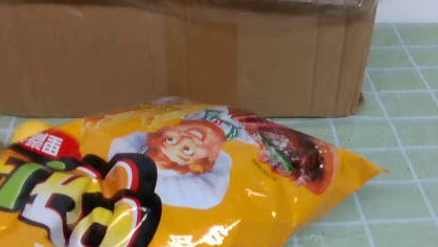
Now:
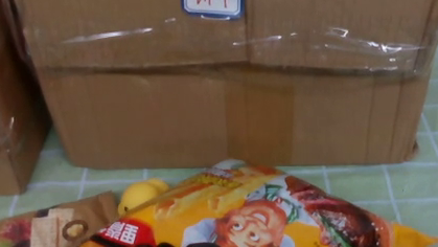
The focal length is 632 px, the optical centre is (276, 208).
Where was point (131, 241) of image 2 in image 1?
[54, 152]
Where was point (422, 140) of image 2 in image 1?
[368, 97]
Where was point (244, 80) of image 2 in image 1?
[183, 13]
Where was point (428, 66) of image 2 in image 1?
[373, 1]
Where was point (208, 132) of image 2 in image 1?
[146, 75]
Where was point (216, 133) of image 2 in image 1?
[155, 76]
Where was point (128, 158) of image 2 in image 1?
[59, 104]
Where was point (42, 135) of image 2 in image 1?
out of view
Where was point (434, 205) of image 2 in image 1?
[380, 154]
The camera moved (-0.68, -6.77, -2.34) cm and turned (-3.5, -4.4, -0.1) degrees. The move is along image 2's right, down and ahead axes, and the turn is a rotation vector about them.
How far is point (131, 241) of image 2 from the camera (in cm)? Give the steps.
Match in image 1: (54, 152)
Lens distortion: small
Corrected for the turn = (54, 152) rotated by (3.5, 4.4, 0.1) degrees = (106, 114)
Disparity in y = 114 − 241 = -127 px
Pixels from centre = 114 − 208 = -94 px
Depth = (focal length × move down − pixels from centre × move ahead) ÷ disparity = (632 × (-6.77) − (-94) × (-2.34)) ÷ (-127) = (-4278.64 − 219.96) ÷ (-127) = -4498.6 ÷ (-127) = 35.4 cm
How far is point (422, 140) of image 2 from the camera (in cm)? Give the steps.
Match in image 1: (368, 97)
Lens distortion: small
Corrected for the turn = (368, 97) rotated by (3.5, 4.4, 0.1) degrees = (420, 55)
Disparity in y = 55 − 140 = -85 px
Pixels from centre = 55 − 208 = -153 px
Depth = (focal length × move down − pixels from centre × move ahead) ÷ disparity = (632 × (-6.77) − (-153) × (-2.34)) ÷ (-85) = (-4278.64 − 358.02) ÷ (-85) = -4636.66 ÷ (-85) = 54.5 cm
